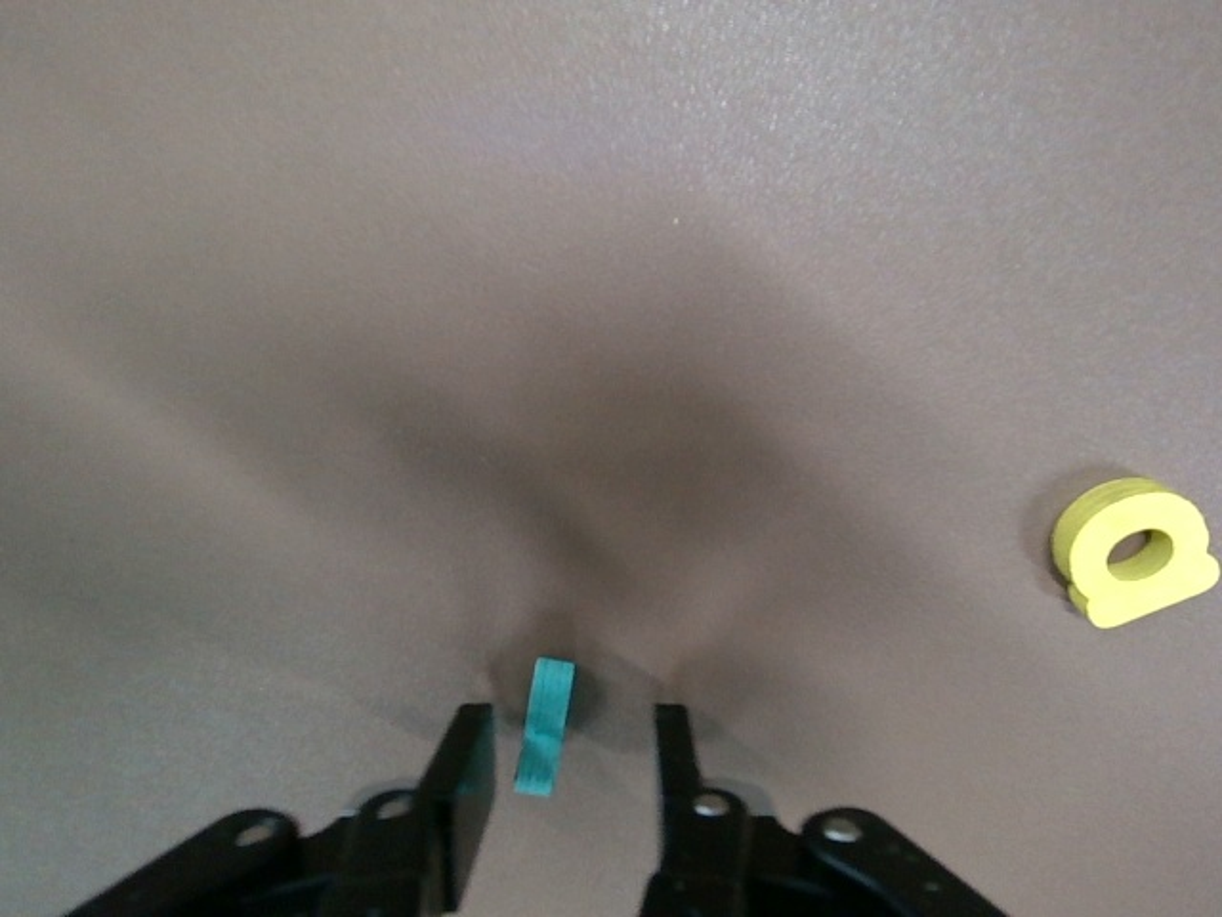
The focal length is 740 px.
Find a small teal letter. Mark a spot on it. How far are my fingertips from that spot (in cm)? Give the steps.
Where the fingertips would meet: at (570, 746), depth: about 16.4 cm
Small teal letter: at (547, 726), depth: about 14.9 cm
Ahead = object depth - fingertip depth = 14.9 - 16.4 = -1.5 cm
Right of the fingertips: about -0.4 cm
Down from the fingertips: about -1.0 cm
Straight-line distance = sqrt(ahead^2 + right^2 + down^2) = sqrt((-1.5)^2 + (-0.4)^2 + (-1.0)^2) = 1.8 cm
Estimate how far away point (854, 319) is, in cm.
12.9
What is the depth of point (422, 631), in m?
0.15
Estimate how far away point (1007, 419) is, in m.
0.13
